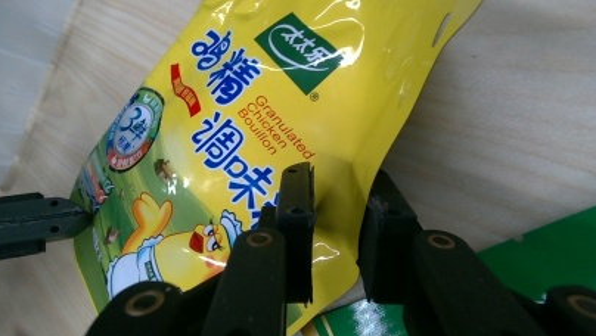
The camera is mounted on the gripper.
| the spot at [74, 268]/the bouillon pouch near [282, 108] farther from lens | spot at [74, 268] |
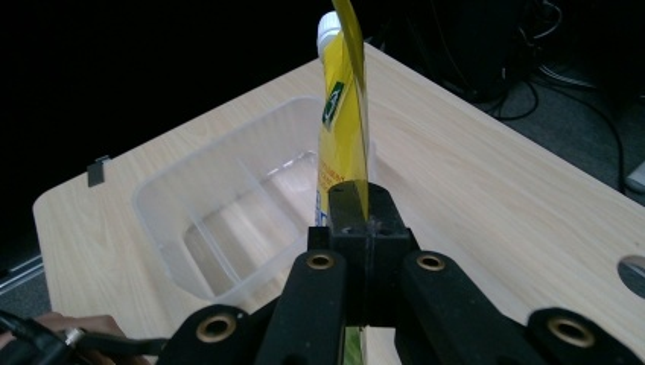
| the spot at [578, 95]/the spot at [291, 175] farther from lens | spot at [578, 95] |
